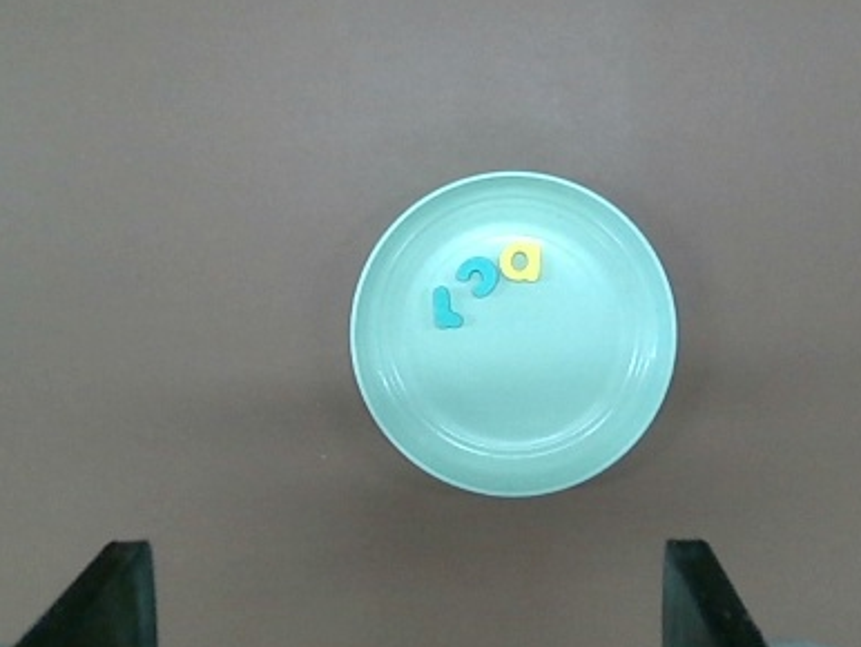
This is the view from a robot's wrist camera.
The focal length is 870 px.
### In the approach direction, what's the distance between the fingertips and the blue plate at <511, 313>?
about 0.378 m

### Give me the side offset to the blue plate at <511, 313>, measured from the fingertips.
0.038 m right

